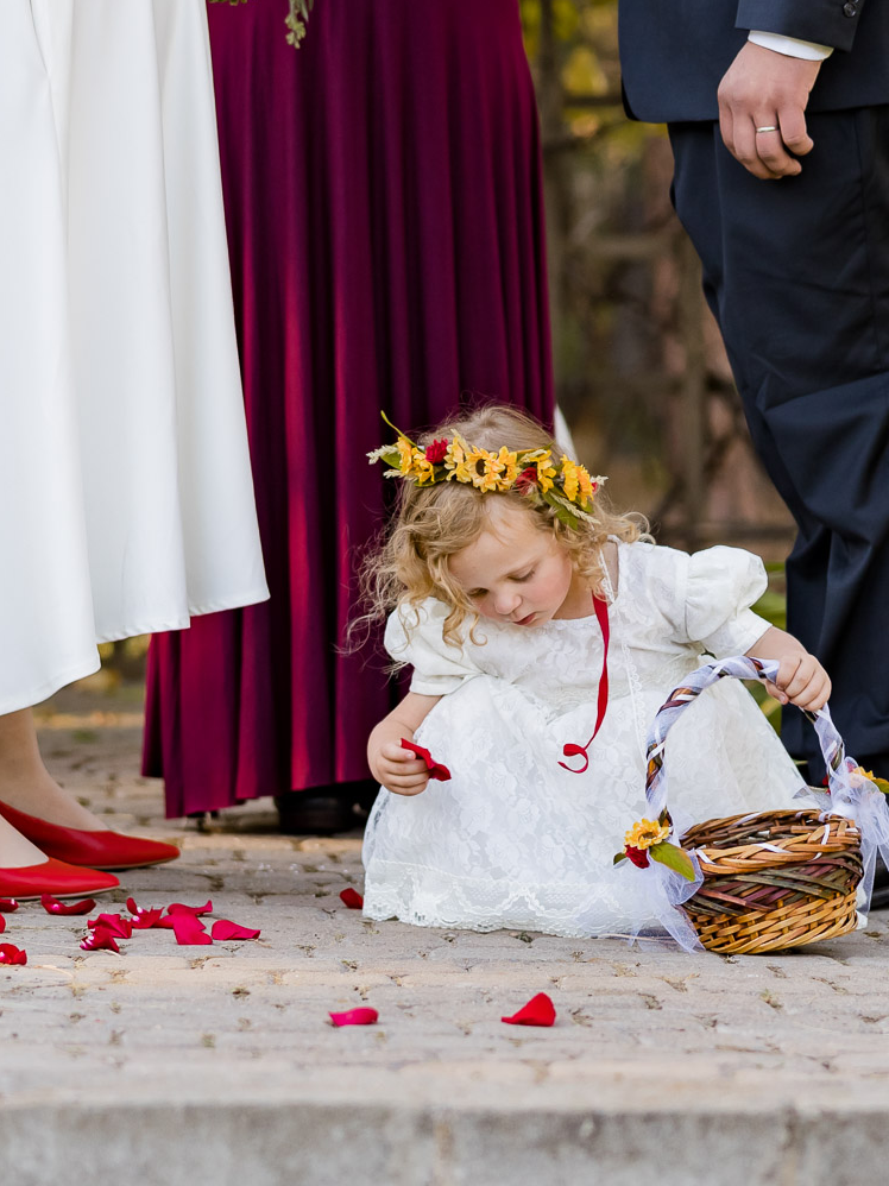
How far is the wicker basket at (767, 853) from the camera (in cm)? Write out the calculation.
Edges: (748, 656), (748, 953)
Real size ≈ 26.7 cm
Size in the image = 953 - 656 = 297 px
Focal length ≈ 4560 px
Distance from the camera = focal length × real size / size in the image = 4560 × 26.7 / 297 = 409.9 cm
